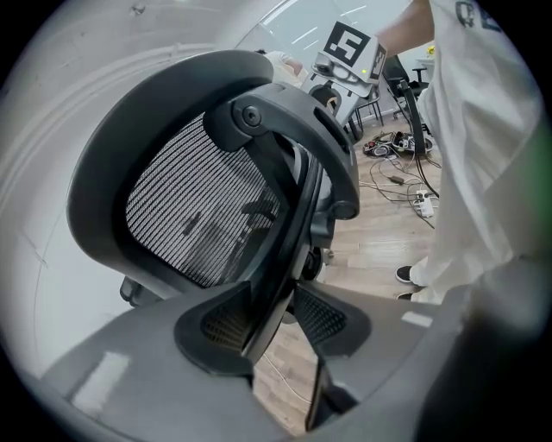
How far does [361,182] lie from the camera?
1213mm

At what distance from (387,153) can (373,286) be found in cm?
141.9

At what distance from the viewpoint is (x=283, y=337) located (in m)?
0.813

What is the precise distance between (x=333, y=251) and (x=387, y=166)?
1104 millimetres

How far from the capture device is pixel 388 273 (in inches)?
26.10

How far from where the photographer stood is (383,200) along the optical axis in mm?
952

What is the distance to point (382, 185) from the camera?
102.8cm

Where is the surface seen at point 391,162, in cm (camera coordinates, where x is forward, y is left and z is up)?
(106.5, -126.8, 59.6)

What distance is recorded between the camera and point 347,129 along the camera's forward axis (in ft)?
6.031

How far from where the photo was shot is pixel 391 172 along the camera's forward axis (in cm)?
101.8

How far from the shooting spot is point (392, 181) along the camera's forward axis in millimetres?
969

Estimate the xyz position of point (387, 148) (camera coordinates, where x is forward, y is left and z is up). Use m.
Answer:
(1.078, -1.274, 0.782)

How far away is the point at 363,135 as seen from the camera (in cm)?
161.6

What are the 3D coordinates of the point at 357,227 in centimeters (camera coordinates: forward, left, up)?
(99.9, -71.2, -8.4)
